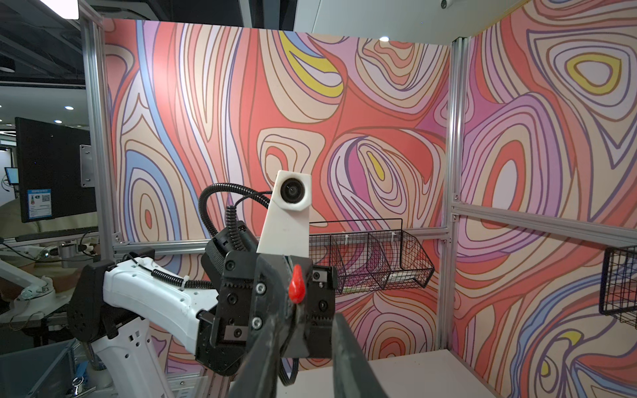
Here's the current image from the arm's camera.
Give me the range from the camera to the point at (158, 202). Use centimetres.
61.2

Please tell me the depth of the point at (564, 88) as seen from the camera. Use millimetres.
463

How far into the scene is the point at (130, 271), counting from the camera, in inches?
12.6

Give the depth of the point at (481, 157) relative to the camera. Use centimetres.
64.2

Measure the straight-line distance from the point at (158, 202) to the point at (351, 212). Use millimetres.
555

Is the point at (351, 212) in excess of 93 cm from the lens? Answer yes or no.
no

